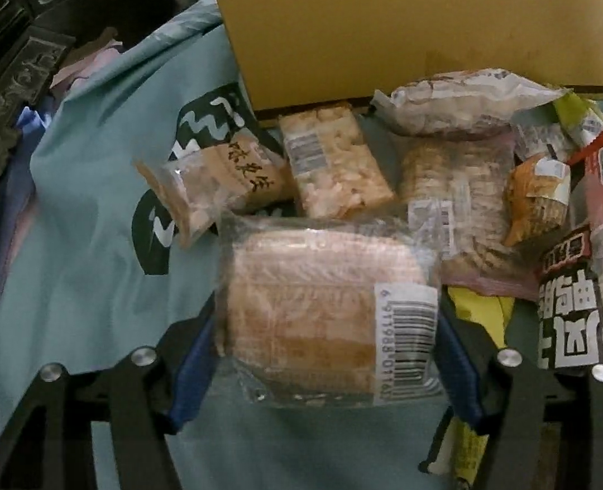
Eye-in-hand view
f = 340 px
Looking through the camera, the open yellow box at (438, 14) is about 5.7 inches away.
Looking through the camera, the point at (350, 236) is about 4.5 inches away.
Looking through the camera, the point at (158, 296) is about 7.2 inches away.
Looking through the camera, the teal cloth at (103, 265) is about 7.7 inches away.
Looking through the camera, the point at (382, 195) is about 6.5 inches away.
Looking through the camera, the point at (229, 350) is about 4.1 inches away.
